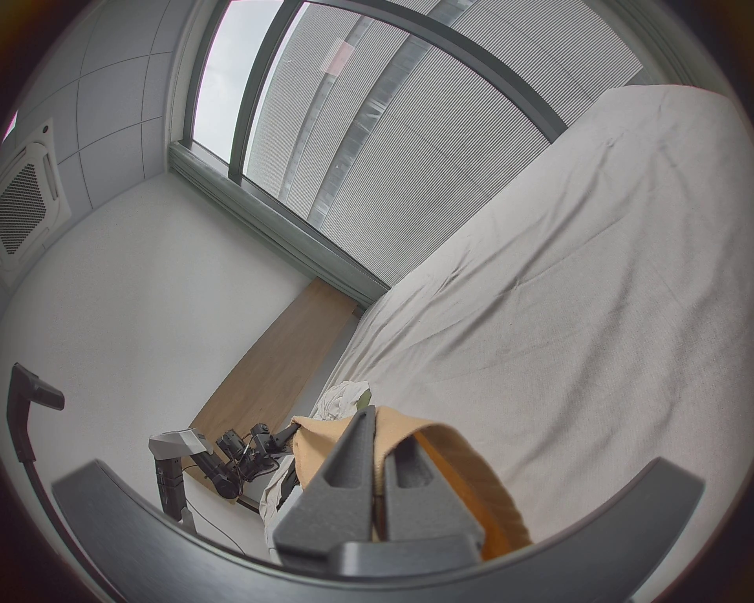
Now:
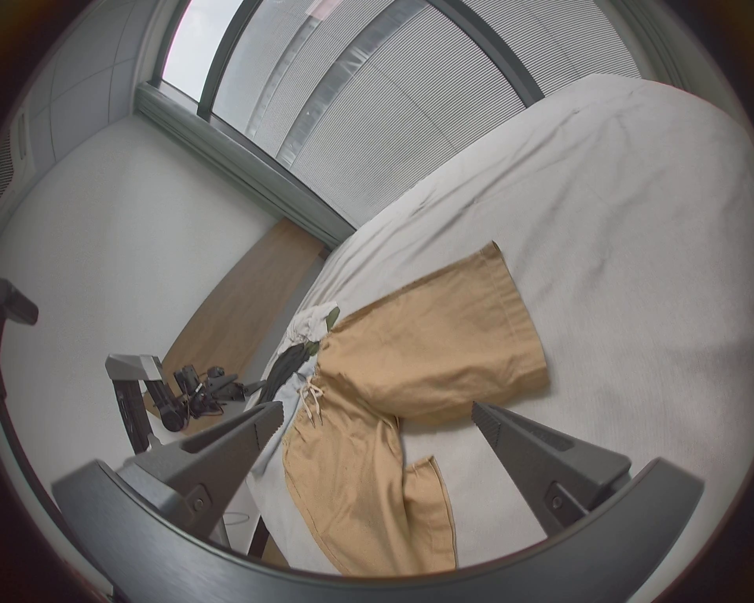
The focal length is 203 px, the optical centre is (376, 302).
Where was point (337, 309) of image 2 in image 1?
[369, 392]
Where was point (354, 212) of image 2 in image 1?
[385, 269]
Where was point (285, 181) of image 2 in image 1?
[316, 243]
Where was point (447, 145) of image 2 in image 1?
[474, 194]
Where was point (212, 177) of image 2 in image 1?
[247, 238]
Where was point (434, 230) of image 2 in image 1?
[472, 315]
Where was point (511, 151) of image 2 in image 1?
[550, 206]
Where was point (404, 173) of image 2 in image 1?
[433, 228]
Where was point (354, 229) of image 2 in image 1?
[386, 287]
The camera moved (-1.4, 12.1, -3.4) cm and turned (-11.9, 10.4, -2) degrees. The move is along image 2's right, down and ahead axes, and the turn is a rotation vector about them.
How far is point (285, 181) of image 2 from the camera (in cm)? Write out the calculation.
In image 1: (316, 243)
Lens distortion: too large to triangulate
Depth: about 118.0 cm
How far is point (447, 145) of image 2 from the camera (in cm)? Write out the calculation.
In image 1: (474, 194)
Lens distortion: too large to triangulate
Depth: about 90.2 cm
